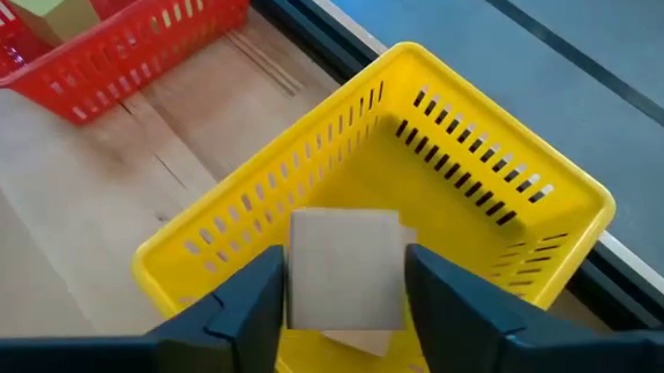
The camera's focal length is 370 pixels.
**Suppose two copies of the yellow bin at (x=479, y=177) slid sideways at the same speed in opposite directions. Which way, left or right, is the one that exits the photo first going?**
right

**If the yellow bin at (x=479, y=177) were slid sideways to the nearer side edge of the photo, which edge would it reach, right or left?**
right

